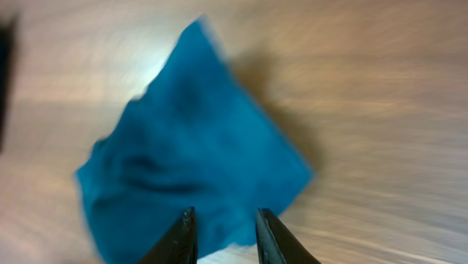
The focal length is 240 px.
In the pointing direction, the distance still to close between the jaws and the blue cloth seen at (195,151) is 16 cm.
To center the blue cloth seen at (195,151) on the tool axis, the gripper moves 4 cm left and 6 cm down.
